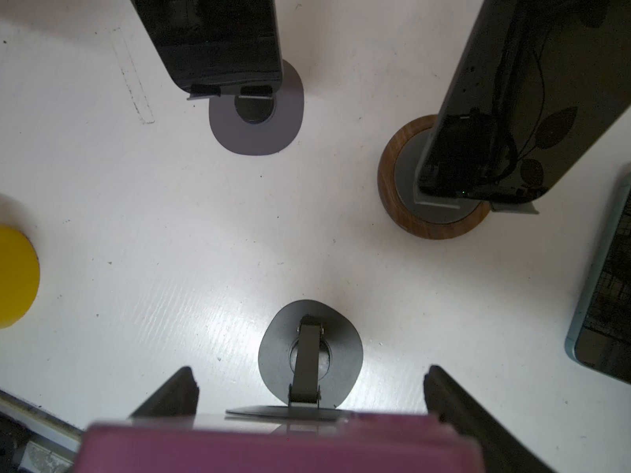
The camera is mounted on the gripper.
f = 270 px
point column 113, row 391 depth value:
0.226 meters
estimated 3D distance, point column 241, row 229 to point column 470, row 285:
0.189 meters
depth to point column 208, row 168:
0.223 meters
point column 470, row 285 depth from viewpoint:
0.213 meters
